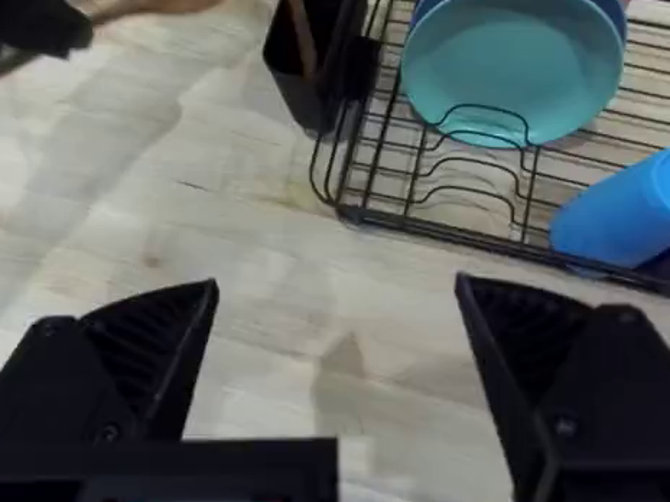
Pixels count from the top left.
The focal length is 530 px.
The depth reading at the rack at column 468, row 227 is 51 cm.
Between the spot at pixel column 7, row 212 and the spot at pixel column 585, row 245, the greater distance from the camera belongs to the spot at pixel column 7, row 212.
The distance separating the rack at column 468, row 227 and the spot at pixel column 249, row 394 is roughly 26 cm.
